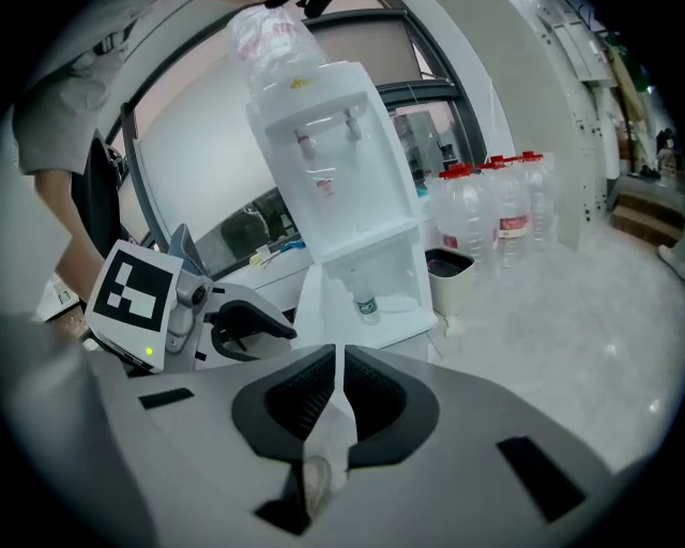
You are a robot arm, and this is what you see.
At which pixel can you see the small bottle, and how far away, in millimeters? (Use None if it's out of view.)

x=366, y=305, 532 mm

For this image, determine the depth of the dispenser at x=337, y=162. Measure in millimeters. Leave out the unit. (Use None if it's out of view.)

335

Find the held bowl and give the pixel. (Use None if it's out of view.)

None

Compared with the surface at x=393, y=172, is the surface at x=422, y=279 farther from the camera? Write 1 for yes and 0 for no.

1

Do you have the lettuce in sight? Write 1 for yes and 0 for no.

0

